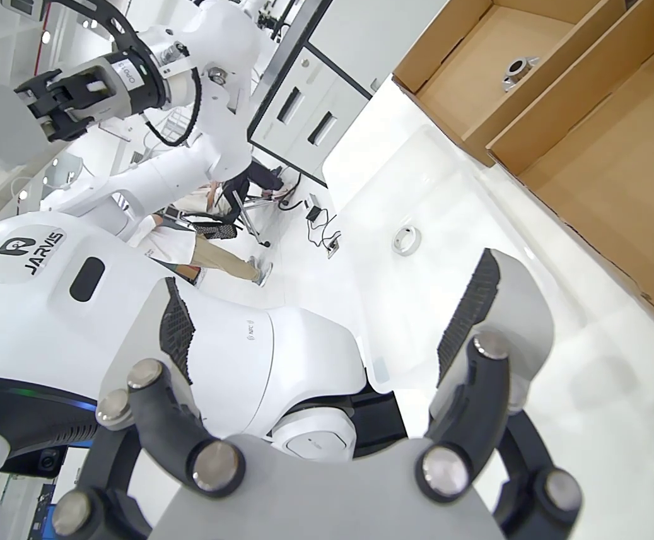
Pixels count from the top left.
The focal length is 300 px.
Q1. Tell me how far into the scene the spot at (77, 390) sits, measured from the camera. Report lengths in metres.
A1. Around 0.319 m.

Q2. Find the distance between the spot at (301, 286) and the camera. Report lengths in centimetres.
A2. Maybe 218.8 cm.

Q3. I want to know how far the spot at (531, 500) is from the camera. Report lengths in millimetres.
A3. I'd estimate 61 mm.

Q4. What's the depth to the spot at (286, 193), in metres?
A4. 3.002 m or so.

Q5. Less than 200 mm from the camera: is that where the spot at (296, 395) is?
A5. no

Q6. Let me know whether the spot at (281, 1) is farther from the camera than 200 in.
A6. no

